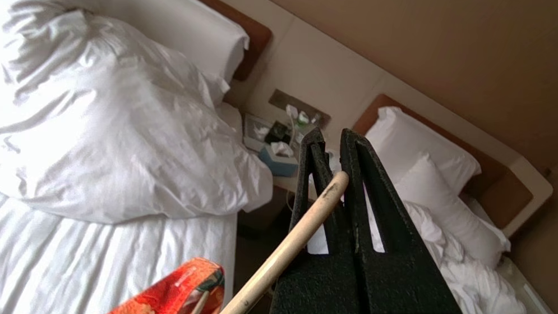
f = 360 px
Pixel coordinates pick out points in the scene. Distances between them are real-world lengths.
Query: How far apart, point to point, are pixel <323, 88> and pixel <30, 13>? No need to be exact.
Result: ~125 centimeters
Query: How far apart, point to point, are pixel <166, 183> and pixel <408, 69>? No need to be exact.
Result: ~137 centimeters
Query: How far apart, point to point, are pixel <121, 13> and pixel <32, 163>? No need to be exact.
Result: ~72 centimeters
